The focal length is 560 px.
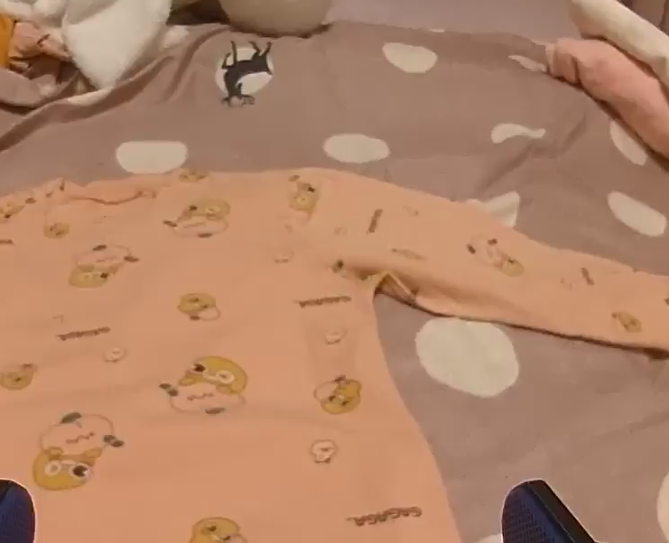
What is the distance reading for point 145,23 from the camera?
1.790 feet

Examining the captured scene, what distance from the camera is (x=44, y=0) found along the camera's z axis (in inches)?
21.72

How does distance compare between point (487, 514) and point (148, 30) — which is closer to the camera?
point (487, 514)

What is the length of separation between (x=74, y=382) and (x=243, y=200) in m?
0.194

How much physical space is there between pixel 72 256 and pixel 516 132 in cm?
46.7

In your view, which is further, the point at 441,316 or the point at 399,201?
the point at 399,201

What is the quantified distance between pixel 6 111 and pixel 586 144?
662 mm

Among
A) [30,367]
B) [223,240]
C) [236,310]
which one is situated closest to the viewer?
[30,367]

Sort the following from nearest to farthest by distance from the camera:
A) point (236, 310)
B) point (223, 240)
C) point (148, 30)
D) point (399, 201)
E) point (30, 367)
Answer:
1. point (30, 367)
2. point (236, 310)
3. point (223, 240)
4. point (399, 201)
5. point (148, 30)

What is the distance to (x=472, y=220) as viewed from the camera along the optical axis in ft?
1.453

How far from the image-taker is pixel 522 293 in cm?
38.3

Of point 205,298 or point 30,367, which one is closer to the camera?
point 30,367

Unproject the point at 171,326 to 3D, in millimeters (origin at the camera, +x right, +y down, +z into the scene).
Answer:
(-94, 32, 312)

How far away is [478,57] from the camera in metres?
0.658

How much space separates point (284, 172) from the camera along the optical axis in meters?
0.447

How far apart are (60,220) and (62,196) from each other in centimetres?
3.1

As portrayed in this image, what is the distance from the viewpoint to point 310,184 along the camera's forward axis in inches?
17.27

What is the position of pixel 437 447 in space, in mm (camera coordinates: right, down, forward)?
(55, 90, 274)

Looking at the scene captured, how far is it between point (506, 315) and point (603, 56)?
0.455 m

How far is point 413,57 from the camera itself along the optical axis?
2.051 feet

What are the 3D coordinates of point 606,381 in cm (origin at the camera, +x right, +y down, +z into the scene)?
(17.7, 6.6, 32.5)

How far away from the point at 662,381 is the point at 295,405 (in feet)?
0.828

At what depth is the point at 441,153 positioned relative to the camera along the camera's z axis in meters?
0.536
